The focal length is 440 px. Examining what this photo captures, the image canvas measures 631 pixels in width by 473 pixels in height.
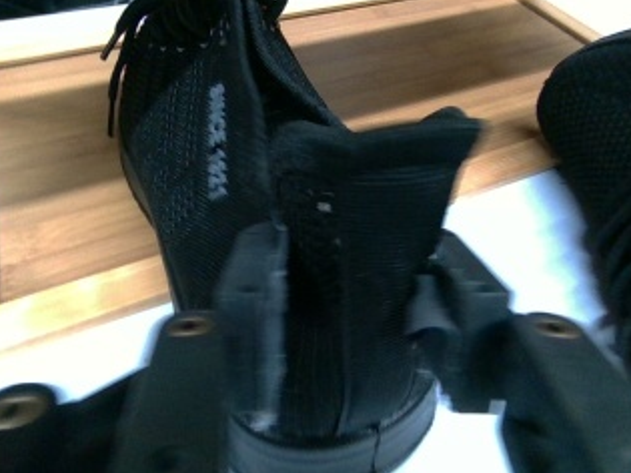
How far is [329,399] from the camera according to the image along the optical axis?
0.110 m

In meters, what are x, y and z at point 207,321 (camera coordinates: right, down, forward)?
(-0.018, 0.014, 0.071)

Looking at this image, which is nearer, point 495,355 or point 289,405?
point 495,355

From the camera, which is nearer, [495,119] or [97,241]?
[97,241]

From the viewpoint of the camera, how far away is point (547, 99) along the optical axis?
0.235 meters

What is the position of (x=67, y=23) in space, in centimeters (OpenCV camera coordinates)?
(-19.1, -16.4, 32.7)

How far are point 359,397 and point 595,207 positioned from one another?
0.567 feet

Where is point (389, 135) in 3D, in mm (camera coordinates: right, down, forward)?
(14, -19, 82)

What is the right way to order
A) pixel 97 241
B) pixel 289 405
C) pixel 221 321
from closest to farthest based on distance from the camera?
pixel 221 321 → pixel 289 405 → pixel 97 241

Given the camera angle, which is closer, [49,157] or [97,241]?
[97,241]

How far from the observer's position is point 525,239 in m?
0.227

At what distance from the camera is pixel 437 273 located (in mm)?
95

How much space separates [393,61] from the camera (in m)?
0.313

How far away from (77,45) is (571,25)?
15.07 inches

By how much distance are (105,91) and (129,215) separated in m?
0.108

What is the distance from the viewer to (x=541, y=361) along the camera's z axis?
0.064 metres

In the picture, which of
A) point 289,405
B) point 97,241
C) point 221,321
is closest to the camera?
point 221,321

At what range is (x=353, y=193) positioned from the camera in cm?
8.5

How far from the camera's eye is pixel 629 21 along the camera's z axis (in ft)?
1.275

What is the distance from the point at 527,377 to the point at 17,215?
0.750 feet

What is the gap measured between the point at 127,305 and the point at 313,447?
0.342ft

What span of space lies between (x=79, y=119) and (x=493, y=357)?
0.261 metres

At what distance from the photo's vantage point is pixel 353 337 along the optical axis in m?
0.099
